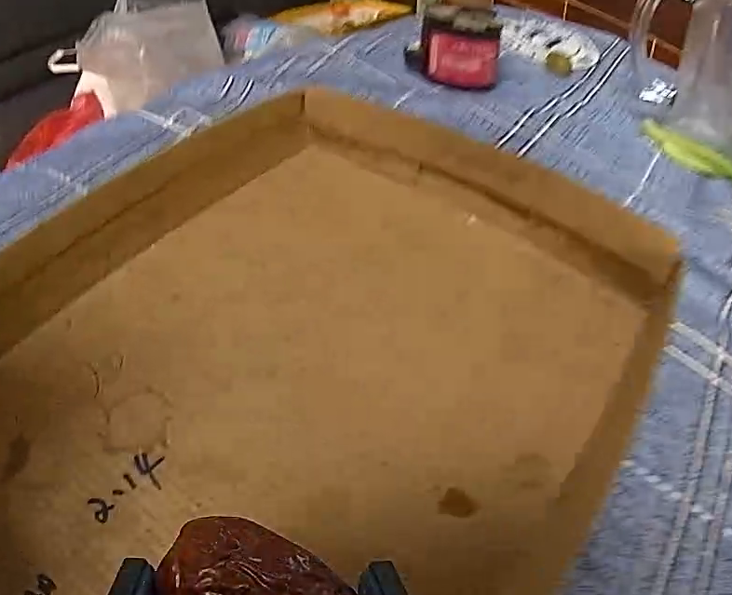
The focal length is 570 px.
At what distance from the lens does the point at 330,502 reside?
158 millimetres

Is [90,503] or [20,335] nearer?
[90,503]

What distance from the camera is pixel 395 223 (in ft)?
0.86

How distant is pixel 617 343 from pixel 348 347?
4.47 inches

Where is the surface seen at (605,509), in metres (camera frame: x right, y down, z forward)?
(0.082, 0.064, 0.168)

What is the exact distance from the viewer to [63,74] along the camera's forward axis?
0.89 meters

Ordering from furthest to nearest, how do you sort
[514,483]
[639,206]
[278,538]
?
[639,206], [514,483], [278,538]

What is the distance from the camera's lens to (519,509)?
16.3 cm

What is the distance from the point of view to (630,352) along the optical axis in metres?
0.22

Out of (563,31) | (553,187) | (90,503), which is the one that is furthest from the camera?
(563,31)

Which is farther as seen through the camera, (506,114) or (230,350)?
(506,114)

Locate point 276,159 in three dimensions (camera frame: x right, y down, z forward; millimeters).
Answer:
(-44, -74, 294)

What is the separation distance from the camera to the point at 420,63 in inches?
15.99

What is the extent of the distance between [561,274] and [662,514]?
0.12 m

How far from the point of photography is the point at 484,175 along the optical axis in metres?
0.26

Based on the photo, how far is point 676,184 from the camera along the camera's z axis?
0.34 metres

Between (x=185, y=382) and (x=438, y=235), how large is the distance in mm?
132

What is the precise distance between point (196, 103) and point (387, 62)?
5.98 inches

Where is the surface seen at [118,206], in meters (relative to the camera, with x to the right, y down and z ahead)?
(-0.101, -0.042, 0.223)

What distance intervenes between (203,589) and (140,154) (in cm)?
26.0

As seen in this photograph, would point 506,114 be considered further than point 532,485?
Yes

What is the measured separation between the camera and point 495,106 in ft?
1.25

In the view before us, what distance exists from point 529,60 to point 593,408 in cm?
38.1
